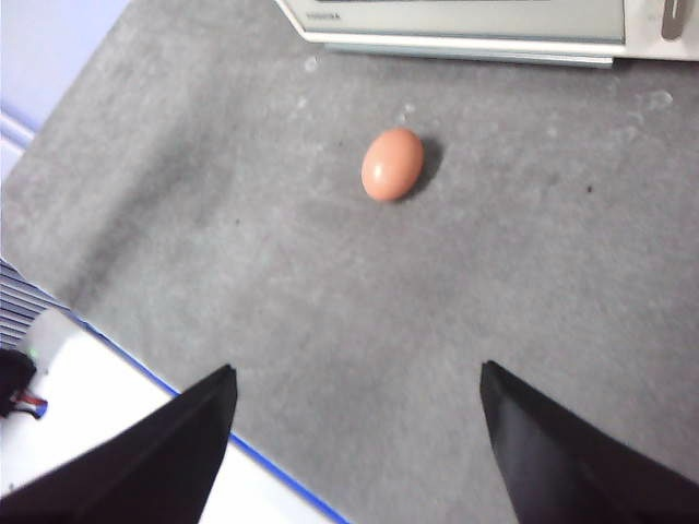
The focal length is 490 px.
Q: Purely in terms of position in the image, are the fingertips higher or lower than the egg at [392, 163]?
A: Lower.
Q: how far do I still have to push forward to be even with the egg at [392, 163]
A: 258 mm.
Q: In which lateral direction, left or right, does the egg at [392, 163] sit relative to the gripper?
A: Right.
